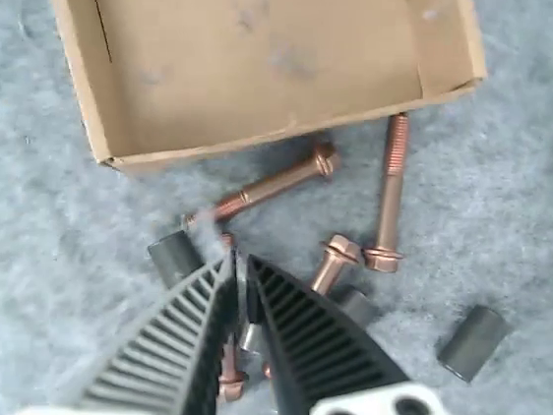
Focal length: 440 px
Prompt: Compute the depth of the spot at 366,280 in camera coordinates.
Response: 20.9 centimetres

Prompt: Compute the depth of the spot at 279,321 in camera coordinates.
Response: 10.3 centimetres

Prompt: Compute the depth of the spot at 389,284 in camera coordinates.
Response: 20.8 centimetres

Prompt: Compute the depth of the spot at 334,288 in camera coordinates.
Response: 21.1 centimetres

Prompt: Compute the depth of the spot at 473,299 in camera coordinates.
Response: 20.7 centimetres

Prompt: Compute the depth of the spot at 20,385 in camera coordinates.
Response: 22.2 centimetres

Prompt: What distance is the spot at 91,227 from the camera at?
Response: 22.4 centimetres

